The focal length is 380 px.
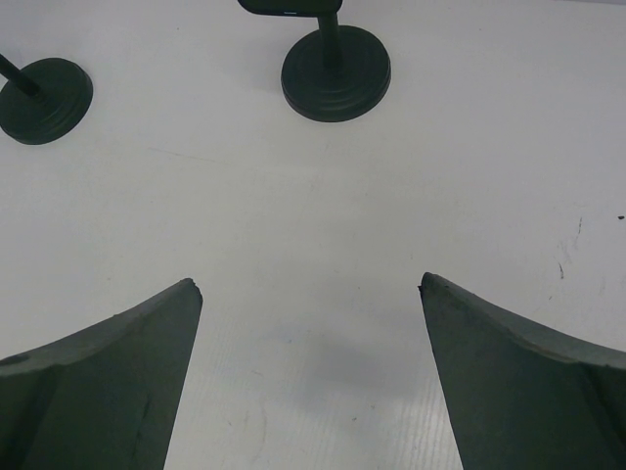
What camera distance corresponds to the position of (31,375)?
62 mm

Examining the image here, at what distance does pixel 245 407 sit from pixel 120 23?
0.481 metres

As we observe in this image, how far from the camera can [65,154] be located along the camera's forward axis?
1.377 feet

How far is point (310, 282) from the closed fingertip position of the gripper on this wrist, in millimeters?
183

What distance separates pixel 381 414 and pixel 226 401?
0.409 feet

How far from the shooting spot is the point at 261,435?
0.975ft

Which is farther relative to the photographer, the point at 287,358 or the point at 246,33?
the point at 246,33

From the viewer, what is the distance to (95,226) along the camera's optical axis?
38.2 cm

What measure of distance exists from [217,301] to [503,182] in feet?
0.900

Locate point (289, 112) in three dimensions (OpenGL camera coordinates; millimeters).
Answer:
(-26, 132, -394)

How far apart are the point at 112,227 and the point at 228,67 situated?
0.215 meters

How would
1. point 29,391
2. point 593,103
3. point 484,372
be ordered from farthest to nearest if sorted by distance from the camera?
point 593,103, point 484,372, point 29,391

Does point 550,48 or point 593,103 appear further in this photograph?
point 550,48

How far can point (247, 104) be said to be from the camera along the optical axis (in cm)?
40.5

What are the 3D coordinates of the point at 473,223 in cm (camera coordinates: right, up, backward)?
(13.8, 1.4, -32.8)

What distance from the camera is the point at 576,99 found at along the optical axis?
35.3cm

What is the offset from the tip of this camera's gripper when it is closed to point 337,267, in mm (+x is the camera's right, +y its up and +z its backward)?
(22, -6, -183)

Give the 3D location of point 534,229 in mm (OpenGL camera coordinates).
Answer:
(186, 9, -319)

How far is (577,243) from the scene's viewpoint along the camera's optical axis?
0.311 m

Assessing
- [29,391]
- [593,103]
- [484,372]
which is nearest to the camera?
[29,391]

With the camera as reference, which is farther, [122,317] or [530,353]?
[122,317]

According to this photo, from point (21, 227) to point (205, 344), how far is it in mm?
247

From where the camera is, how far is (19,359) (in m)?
0.076

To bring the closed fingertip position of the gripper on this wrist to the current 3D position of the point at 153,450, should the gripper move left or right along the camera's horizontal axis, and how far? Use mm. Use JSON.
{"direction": "left", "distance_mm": 44}

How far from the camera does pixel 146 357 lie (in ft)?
0.334

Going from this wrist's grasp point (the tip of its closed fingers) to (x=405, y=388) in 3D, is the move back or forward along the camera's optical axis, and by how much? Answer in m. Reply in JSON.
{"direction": "forward", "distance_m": 0.144}

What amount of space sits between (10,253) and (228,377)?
0.887 feet
